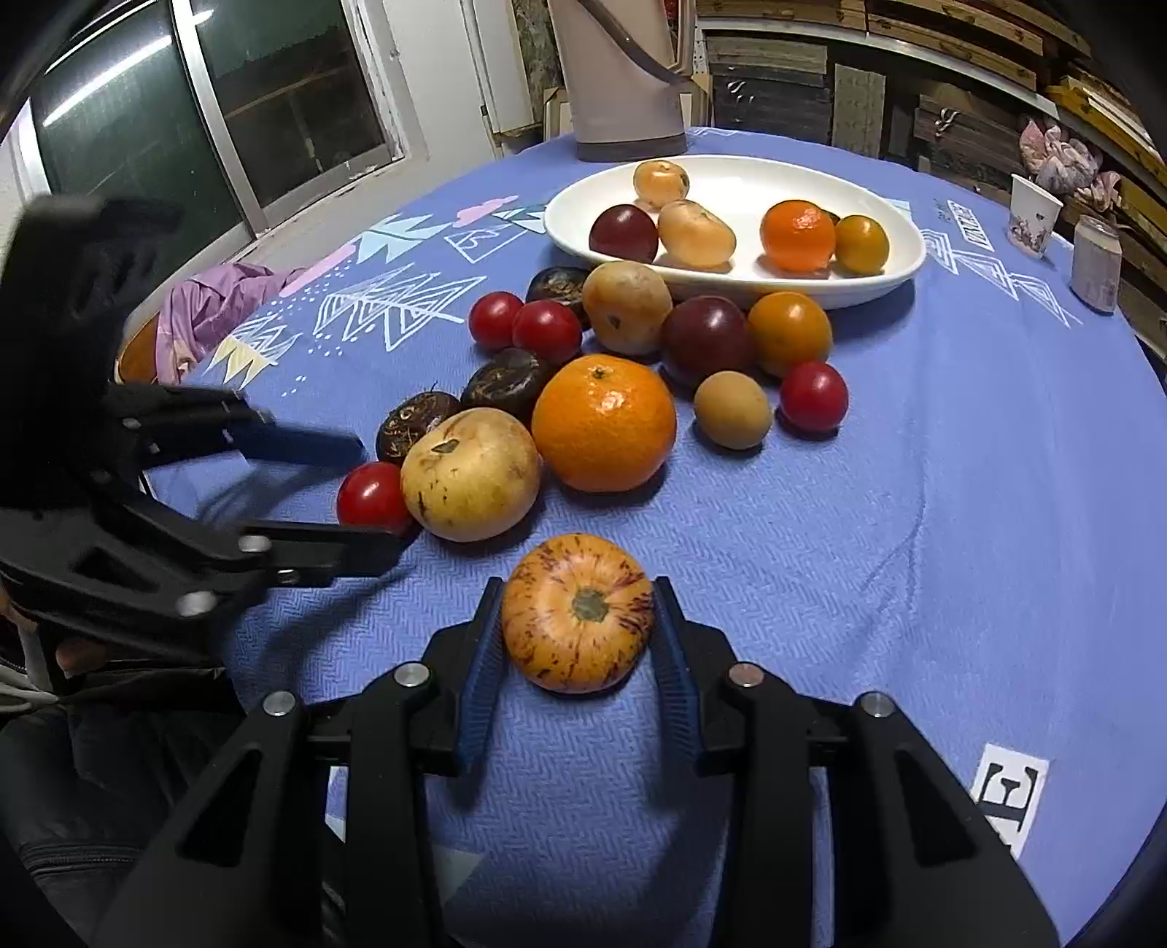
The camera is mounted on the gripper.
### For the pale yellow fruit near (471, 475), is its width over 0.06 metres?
no

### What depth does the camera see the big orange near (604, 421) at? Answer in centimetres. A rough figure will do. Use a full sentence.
Relative to the camera, the big orange near (604, 421) sits at a depth of 13 centimetres.

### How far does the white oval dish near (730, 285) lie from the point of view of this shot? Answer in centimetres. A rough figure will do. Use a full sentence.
The white oval dish near (730, 285) lies at roughly 17 centimetres from the camera.

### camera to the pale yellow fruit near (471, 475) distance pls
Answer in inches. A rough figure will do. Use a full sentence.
The z-distance from the camera to the pale yellow fruit near (471, 475) is 5 inches.

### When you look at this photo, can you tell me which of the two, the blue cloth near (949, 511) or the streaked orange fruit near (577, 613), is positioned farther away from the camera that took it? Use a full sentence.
Of the blue cloth near (949, 511) and the streaked orange fruit near (577, 613), the more distant from the viewpoint is the blue cloth.

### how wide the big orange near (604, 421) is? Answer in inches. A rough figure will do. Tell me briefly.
Edge to edge, the big orange near (604, 421) spans 2 inches.

